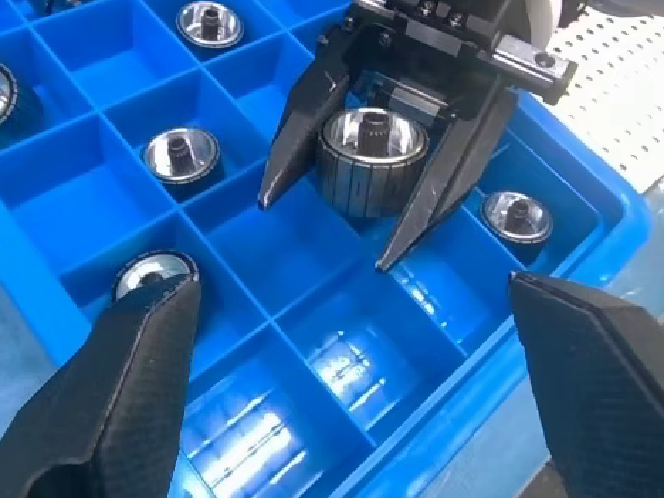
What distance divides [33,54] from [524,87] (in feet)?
0.67

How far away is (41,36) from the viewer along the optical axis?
0.773 ft

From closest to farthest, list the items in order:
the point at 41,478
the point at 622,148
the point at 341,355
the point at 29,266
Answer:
1. the point at 41,478
2. the point at 29,266
3. the point at 341,355
4. the point at 622,148

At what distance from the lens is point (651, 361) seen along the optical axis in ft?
0.23

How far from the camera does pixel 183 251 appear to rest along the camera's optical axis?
0.702 ft

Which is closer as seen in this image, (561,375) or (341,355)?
(561,375)

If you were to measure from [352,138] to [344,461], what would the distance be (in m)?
0.11

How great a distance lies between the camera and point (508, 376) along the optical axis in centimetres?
18.9

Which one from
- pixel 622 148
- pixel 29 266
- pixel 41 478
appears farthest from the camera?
pixel 622 148

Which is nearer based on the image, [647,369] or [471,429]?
[647,369]

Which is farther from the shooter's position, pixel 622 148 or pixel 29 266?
pixel 622 148

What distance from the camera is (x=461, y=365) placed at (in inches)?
8.21

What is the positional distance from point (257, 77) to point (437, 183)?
14.2 centimetres

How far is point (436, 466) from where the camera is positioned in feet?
0.55

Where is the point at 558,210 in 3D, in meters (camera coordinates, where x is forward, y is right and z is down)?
(0.268, 0.106, -0.018)

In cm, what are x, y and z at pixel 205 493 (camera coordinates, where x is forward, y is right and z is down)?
(15.1, -3.5, 6.8)

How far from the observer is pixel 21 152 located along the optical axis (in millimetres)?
208

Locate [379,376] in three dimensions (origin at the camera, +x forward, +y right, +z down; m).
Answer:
(0.224, 0.019, 0.051)

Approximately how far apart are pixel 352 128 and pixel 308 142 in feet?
0.05

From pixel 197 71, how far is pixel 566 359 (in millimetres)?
207

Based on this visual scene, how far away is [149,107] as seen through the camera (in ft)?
0.78

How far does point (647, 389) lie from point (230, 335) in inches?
6.49

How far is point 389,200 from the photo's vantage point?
0.18 metres
